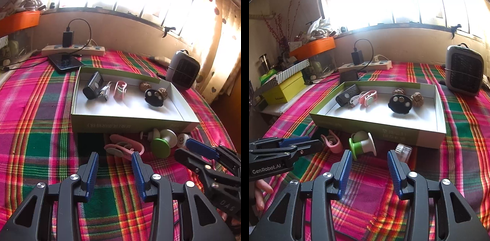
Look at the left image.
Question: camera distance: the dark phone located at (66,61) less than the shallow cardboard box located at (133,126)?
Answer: No.

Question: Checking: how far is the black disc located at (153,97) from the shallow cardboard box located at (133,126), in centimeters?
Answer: 10.6 centimeters.

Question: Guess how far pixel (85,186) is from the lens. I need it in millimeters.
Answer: 68 millimeters.

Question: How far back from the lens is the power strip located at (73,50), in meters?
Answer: 0.342 meters.

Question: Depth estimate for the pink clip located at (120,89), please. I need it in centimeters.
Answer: 23.0 centimeters.

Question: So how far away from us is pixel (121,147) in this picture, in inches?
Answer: 5.5 inches.

